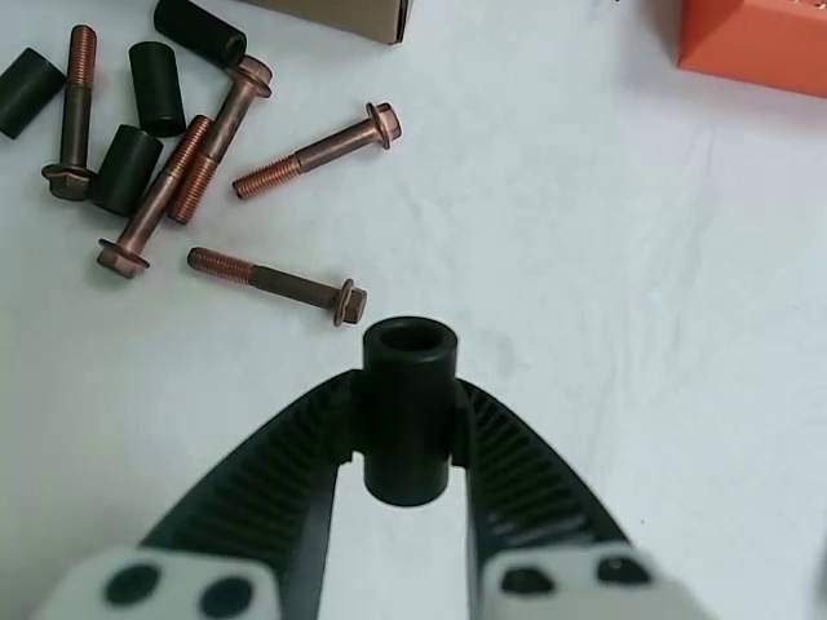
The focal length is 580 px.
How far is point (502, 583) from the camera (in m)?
0.08
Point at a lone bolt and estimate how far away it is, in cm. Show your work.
Pixel: (274, 286)
Edge pixels: (206, 273), (364, 307)
Span in pixels = √((364 - 206)² + (307 - 273)²) = 162 px
True span ≈ 6.6 cm
Depth = focal length · true span / span in pixels = 580 · 6.6 / 162 = 23.6 cm
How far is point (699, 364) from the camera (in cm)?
26.0
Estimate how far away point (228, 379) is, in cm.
24.0
